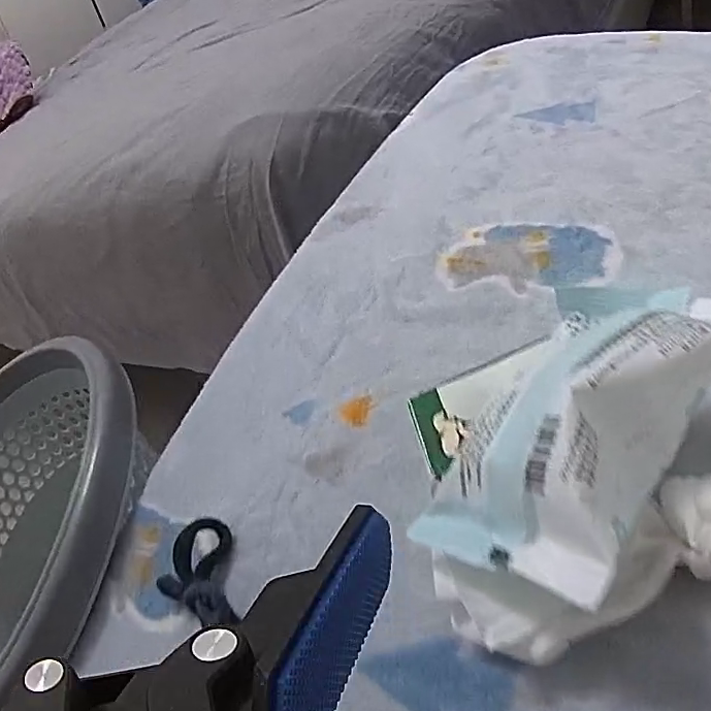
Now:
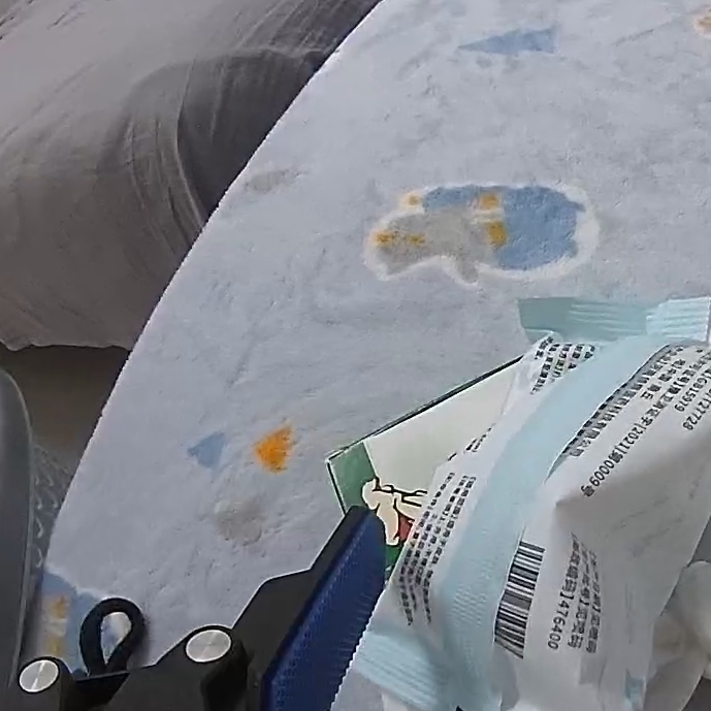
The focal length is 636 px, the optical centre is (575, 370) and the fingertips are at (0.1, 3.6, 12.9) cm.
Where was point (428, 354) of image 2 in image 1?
[486, 343]
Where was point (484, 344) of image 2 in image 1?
[529, 336]
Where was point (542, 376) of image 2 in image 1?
[567, 335]
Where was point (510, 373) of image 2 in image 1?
[545, 341]
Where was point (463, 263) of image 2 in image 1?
[516, 280]
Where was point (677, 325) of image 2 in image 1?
[665, 304]
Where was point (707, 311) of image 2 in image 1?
[688, 295]
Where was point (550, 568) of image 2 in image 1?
[563, 435]
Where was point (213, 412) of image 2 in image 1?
[305, 385]
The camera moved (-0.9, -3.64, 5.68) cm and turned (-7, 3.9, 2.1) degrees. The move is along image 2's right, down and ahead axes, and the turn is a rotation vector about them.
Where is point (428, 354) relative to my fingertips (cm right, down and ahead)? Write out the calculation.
Match in image 1: (486, 343)
Lens distortion: small
Without the rotation = (486, 343) rotated by (7, -3.9, -2.1) degrees = (438, 268)
Disparity in y = 268 - 354 = -86 px
Pixels from centre = 268 - 370 = -102 px
Depth = (focal length * move down - pixels from centre * move ahead) / disparity = (636 * (-3.64) - (-102) * 5.68) / (-86) = (-2315.04 - (-579.36)) / (-86) = -1735.68 / (-86) = 20.2 cm
Right of the camera = (x - centre x) * depth / focal length = (428 - 575) * 20.2 / 636 = -4.7 cm
Down from the camera = (y - centre y) * depth / focal length = (354 - 370) * 20.2 / 636 = -0.5 cm
Offset = (right, down, depth) - fingertips = (-4.7, -0.5, 20.2) - (0.1, 3.6, 12.9) = (-4.8, -4.1, 7.3) cm
Would closing now pinch that exact spot? no
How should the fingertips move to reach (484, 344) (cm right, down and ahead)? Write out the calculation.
Match in image 1: (529, 336)
Lens distortion: small
Without the rotation = (529, 336) rotated by (7, -3.9, -2.1) degrees = (482, 259)
Disparity in y = 259 - 344 = -85 px
Pixels from centre = 259 - 370 = -111 px
Depth = (focal length * move down - pixels from centre * move ahead) / disparity = (636 * (-3.64) - (-111) * 5.68) / (-85) = (-2315.04 - (-630.48)) / (-85) = -1684.56 / (-85) = 19.8 cm
Right of the camera = (x - centre x) * depth / focal length = (484 - 575) * 19.8 / 636 = -2.8 cm
Down from the camera = (y - centre y) * depth / focal length = (344 - 370) * 19.8 / 636 = -0.8 cm
Offset = (right, down, depth) - fingertips = (-2.8, -0.8, 19.8) - (0.1, 3.6, 12.9) = (-2.9, -4.4, 6.9) cm
Would closing now pinch that exact spot? no
